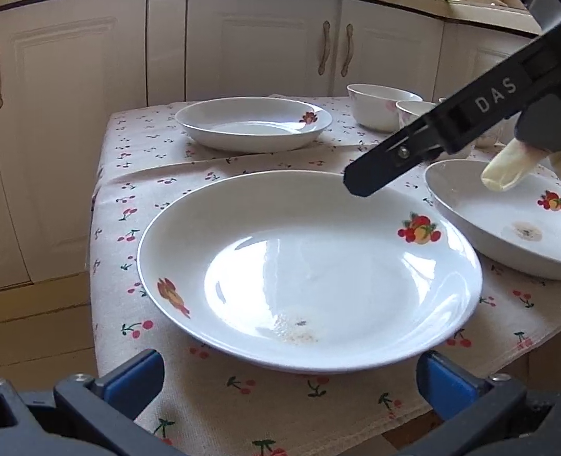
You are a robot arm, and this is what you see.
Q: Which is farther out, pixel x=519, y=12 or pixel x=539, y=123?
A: pixel x=519, y=12
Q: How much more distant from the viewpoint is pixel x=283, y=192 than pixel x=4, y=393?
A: 19.4 cm
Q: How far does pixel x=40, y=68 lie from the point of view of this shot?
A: 65.8 cm
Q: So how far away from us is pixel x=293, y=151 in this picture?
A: 41.0 cm
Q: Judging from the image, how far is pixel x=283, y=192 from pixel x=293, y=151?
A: 15.2 cm
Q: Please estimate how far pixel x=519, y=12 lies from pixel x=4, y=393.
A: 107.2 cm
